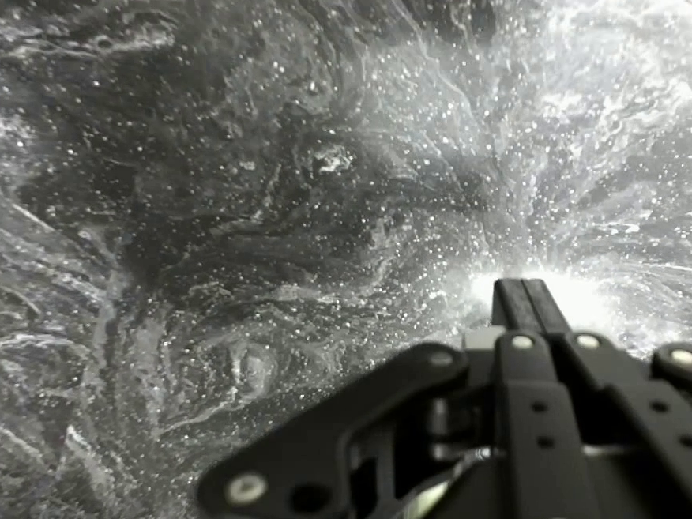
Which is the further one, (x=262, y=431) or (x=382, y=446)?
(x=262, y=431)

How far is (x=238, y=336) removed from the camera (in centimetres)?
34.1

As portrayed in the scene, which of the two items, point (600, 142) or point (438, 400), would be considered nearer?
point (438, 400)

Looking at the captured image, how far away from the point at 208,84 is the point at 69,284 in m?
0.143

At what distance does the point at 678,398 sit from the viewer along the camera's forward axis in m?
0.093

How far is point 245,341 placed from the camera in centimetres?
34.3

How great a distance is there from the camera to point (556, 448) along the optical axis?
84 mm

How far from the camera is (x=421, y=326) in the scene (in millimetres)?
329

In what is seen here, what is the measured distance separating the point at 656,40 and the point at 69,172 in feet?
0.906

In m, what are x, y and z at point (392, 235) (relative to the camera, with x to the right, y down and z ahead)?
(0.024, -0.012, 0.298)

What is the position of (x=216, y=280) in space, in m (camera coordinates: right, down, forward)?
(-0.068, 0.011, 0.321)

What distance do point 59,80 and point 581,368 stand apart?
252mm

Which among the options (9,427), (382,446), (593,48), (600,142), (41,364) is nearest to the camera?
(382,446)

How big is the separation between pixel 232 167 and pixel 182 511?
0.717ft

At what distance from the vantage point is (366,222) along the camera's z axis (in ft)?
0.968

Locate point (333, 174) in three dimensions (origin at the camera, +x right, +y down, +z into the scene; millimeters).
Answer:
(-6, -41, 282)

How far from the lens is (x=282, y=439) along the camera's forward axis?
9.7 centimetres

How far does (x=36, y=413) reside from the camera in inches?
15.33

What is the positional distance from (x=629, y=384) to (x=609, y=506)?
0.088 feet

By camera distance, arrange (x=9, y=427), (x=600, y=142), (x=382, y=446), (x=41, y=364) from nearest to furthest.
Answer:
(x=382, y=446) → (x=600, y=142) → (x=41, y=364) → (x=9, y=427)

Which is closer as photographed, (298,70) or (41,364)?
(298,70)

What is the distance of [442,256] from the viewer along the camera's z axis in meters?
0.304

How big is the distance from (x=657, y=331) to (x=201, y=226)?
0.266 metres
